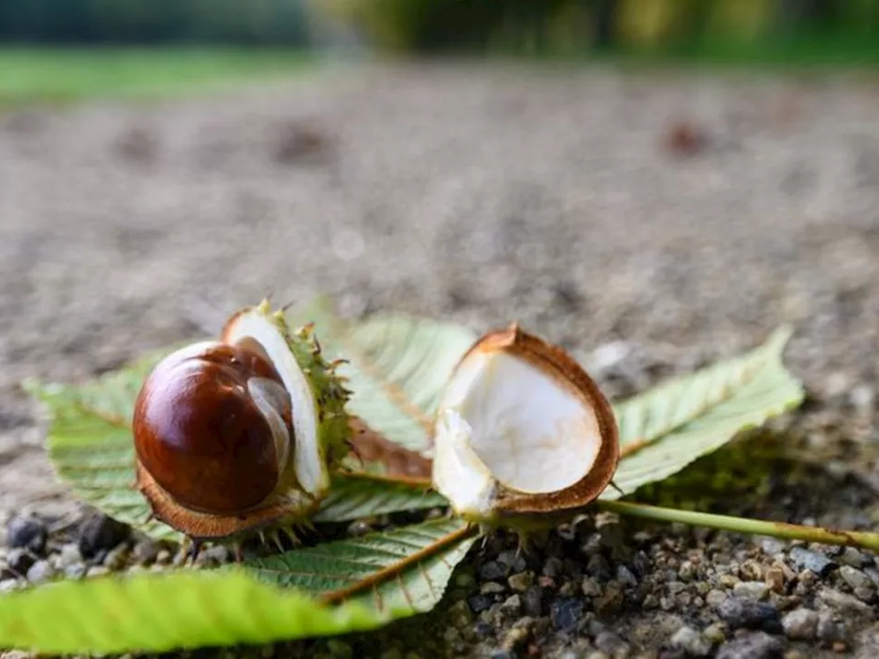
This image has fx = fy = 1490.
the gray stone at column 752, row 647 length estimate (meters): 0.012
gripper opening for the husk half with white interior at column 308, row 432 (meters): 0.039
the horse chestnut at column 214, row 426 width (real) (meters): 0.031
the horse chestnut at column 214, row 426 depth (from camera) (meters): 0.268
